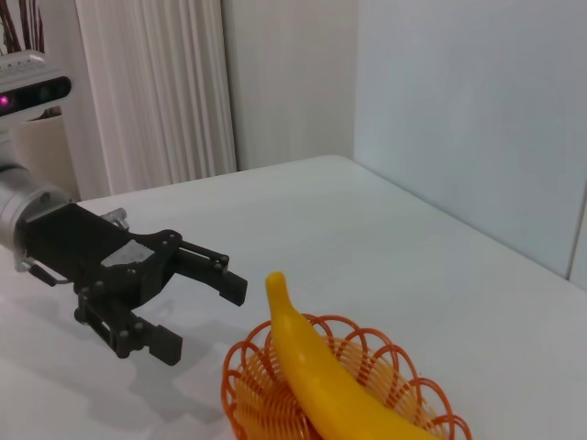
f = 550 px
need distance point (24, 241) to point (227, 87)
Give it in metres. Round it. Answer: 1.4 metres
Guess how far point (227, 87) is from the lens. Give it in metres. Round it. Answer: 1.7 metres
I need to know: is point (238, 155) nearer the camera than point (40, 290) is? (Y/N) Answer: N
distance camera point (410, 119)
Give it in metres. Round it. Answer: 0.7 metres
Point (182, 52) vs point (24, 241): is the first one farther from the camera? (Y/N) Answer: Y
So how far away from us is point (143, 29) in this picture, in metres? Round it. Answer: 1.5 metres
